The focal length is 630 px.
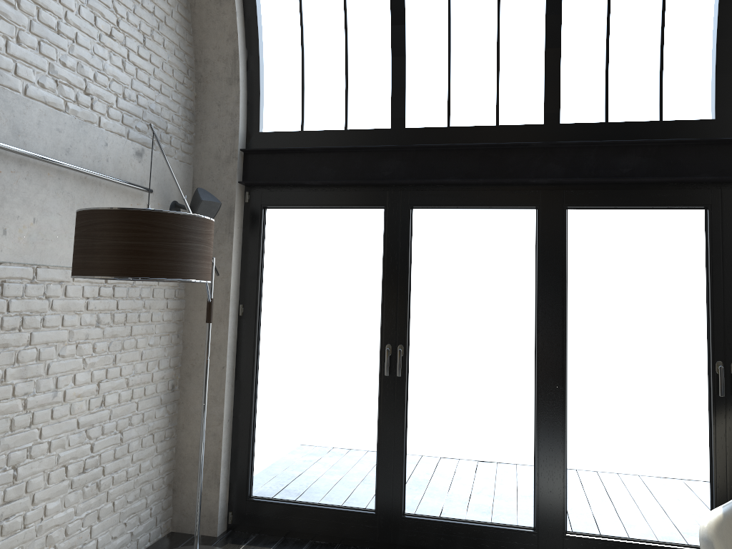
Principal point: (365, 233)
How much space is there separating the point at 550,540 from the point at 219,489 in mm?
2147

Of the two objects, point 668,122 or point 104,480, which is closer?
point 104,480

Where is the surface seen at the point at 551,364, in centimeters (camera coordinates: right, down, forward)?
(116, 82, 397)

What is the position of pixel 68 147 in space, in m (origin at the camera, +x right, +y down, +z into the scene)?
(-1.53, -0.44, 3.26)

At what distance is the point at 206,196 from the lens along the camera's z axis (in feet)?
13.6

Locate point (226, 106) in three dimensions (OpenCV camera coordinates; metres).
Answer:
(-0.99, -0.90, 4.50)

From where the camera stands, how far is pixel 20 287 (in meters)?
2.95

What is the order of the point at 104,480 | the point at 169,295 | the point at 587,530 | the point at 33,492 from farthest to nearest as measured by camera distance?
the point at 587,530 > the point at 169,295 > the point at 104,480 > the point at 33,492

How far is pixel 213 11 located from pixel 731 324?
12.9ft

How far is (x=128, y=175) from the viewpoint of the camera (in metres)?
3.76

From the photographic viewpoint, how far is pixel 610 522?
474cm

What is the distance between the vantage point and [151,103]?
401 cm

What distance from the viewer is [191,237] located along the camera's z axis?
8.32 ft

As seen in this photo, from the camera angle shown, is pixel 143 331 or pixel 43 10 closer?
pixel 43 10

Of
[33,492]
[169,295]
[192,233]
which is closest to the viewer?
[192,233]

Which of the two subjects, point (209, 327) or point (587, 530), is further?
point (587, 530)

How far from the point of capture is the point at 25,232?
2.98m

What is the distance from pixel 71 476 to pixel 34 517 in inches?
10.9

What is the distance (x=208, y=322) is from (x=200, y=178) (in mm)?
1105

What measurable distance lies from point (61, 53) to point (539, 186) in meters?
2.89

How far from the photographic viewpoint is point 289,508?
4.25 meters

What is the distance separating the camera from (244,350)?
4438 millimetres

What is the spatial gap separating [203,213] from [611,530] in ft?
12.1
